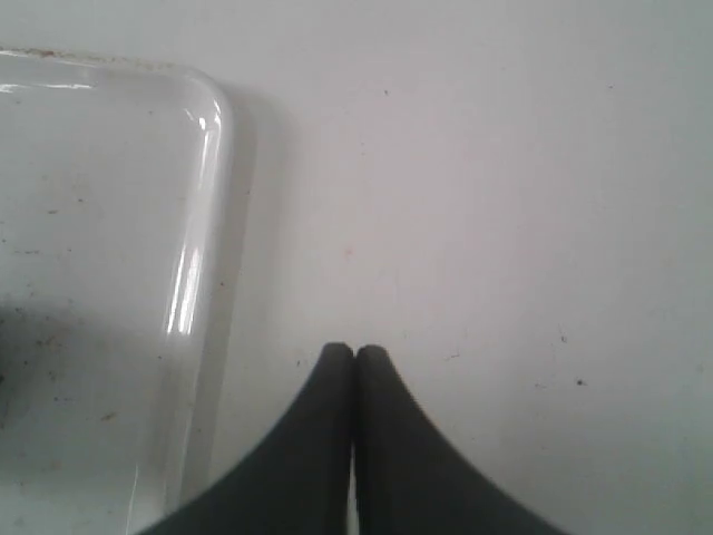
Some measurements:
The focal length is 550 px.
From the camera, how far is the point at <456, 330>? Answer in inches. Close to 9.4 in.
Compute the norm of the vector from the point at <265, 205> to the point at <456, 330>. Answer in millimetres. Somewhere around 101 mm.
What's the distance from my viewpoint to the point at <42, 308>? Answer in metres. 0.228 m or so.
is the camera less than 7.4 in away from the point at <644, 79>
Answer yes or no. No.
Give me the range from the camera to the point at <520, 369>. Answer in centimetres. Close to 23.6 cm.
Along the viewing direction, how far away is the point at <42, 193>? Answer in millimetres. It's about 240 mm away.
